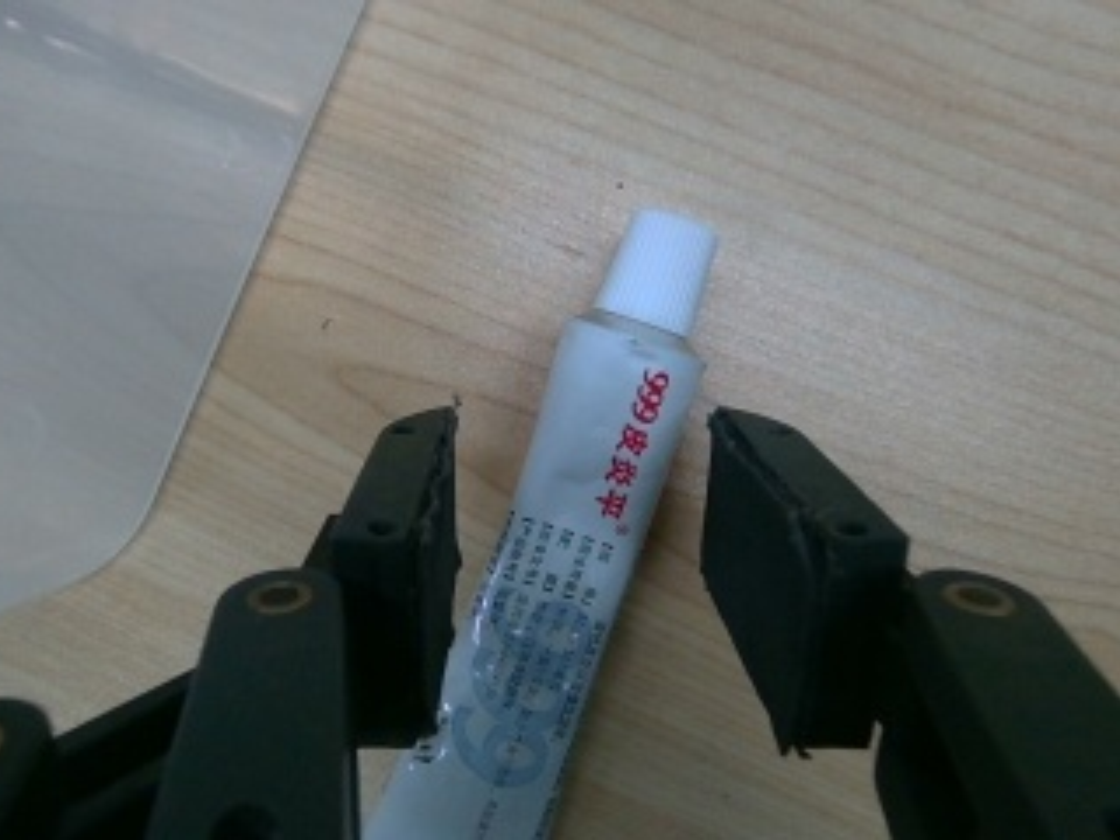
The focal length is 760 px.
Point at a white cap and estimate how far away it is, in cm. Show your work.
Position in the image: (663, 267)
Endpoints: (642, 320), (677, 213)
Size in pixels = √((677 - 642)² + (320 - 213)²) = 113 px
Real size ≈ 1.7 cm
Depth = focal length × real size / size in pixels = 760 × 1.7 / 113 = 11.4 cm
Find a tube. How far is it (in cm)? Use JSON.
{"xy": [603, 509], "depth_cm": 10.9}
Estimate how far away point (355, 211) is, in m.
0.130
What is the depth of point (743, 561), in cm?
8.6
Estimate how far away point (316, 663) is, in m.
0.060
